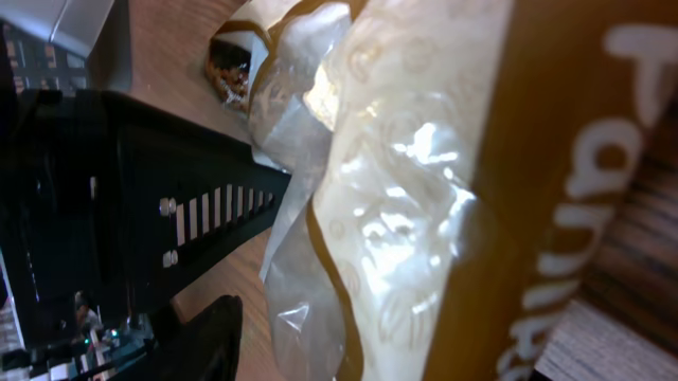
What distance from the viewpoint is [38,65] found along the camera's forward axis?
0.325m

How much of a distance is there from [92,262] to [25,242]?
0.018m

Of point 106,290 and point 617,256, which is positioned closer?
point 617,256

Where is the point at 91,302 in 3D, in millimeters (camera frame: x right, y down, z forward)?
(-78, 36, 109)

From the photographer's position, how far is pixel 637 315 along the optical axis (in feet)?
0.281

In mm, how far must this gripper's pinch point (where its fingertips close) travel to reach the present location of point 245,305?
182

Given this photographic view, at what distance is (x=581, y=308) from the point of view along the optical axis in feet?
0.310

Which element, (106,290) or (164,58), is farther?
(164,58)

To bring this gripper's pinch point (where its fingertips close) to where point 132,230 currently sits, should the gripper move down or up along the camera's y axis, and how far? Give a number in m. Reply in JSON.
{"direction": "up", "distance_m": 0.022}

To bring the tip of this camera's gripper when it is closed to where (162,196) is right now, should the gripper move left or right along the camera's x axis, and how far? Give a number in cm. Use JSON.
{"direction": "left", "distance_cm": 5.8}

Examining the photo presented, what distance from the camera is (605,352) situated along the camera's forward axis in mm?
92

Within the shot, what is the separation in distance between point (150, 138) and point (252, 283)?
0.516 feet

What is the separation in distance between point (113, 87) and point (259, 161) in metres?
0.344

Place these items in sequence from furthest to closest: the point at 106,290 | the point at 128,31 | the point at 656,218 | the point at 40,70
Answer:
1. the point at 128,31
2. the point at 40,70
3. the point at 106,290
4. the point at 656,218

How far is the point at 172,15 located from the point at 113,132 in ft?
0.747

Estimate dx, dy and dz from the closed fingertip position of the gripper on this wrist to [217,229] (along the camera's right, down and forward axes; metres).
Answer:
(-0.046, -0.019, 0.040)

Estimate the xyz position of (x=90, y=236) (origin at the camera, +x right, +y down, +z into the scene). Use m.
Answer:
(-0.074, 0.014, 0.102)

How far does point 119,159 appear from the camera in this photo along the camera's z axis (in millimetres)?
101

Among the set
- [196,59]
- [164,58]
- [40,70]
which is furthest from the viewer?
[40,70]

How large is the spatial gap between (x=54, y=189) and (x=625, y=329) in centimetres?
15.5

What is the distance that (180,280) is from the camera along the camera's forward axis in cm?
12.8

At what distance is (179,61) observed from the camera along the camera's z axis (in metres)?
0.279

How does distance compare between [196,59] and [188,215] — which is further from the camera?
[196,59]

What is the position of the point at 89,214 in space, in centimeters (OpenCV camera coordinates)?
(-7.3, 0.7, 10.0)

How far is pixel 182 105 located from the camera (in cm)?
28.9

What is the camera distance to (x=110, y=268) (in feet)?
0.358

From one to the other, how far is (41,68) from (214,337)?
38.9 cm
